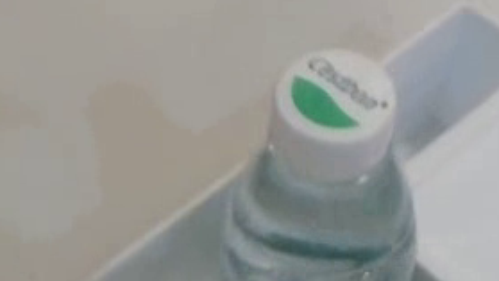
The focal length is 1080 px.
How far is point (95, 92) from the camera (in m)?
0.528
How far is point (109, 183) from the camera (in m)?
0.498
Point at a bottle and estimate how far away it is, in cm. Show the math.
Location: (319, 240)
Opposite edges: (222, 246), (414, 246)
Size in the image = 414 − 222 = 192 px
Real size ≈ 5.7 cm
Depth = focal length × real size ÷ size in the image = 1080 × 5.7 ÷ 192 = 32.1 cm
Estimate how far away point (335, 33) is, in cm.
54.5
